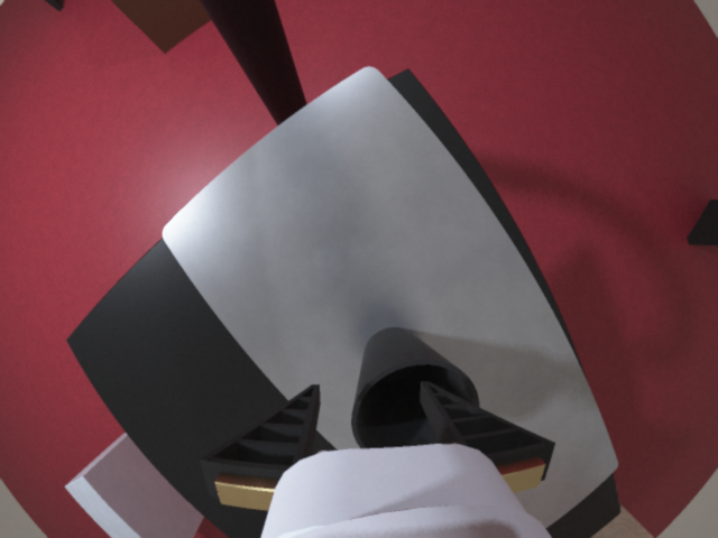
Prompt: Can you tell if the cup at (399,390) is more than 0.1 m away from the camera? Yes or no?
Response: yes

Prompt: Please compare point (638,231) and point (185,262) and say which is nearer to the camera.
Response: point (185,262)

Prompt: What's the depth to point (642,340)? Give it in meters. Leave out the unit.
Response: 1.253

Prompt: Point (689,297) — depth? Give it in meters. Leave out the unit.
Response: 1.250

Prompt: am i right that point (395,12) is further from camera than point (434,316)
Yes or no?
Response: yes

